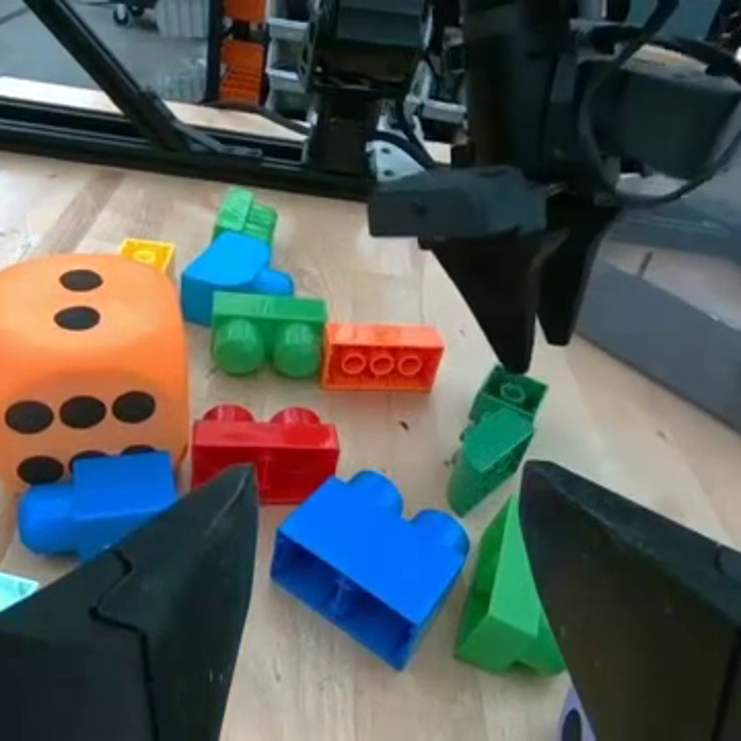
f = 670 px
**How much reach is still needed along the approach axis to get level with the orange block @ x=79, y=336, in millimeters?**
141 mm

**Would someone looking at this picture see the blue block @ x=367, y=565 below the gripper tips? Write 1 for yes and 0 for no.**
1

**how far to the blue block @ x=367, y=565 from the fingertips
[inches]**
6 in

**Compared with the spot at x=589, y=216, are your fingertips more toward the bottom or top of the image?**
bottom

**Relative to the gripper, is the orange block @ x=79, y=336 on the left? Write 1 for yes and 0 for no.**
1

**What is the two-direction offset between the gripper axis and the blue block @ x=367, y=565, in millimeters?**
6 mm right, then 97 mm down

